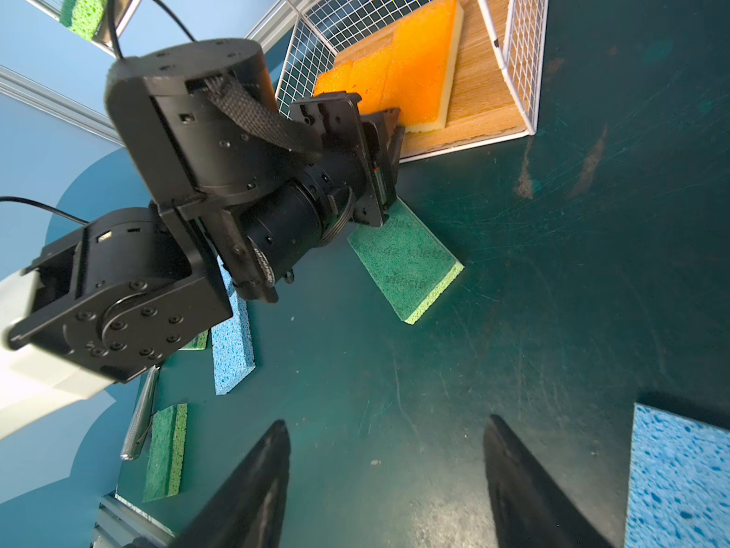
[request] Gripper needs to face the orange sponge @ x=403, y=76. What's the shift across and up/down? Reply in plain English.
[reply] Relative to where the gripper currently aims, the orange sponge @ x=403, y=76 lies 2.5 cm to the right and 10.4 cm up.
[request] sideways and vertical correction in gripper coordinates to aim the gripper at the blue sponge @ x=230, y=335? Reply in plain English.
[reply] Aligning the claw with the blue sponge @ x=230, y=335 in the tool frame takes 22.0 cm to the left and 20.7 cm down.
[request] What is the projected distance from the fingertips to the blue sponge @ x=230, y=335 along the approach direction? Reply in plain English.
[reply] The forward distance from the fingertips along the approach axis to the blue sponge @ x=230, y=335 is 30.2 cm.
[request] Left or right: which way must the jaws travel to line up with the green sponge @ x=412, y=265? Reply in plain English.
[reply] To reach the green sponge @ x=412, y=265, the hand has to go right.
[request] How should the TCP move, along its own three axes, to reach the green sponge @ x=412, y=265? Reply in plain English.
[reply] Measured from the fingertips in the gripper frame, the green sponge @ x=412, y=265 lies 3.0 cm to the right, 4.4 cm down and 19.5 cm forward.
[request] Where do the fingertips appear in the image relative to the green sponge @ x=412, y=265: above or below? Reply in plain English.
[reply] In the image, the fingertips are below the green sponge @ x=412, y=265.
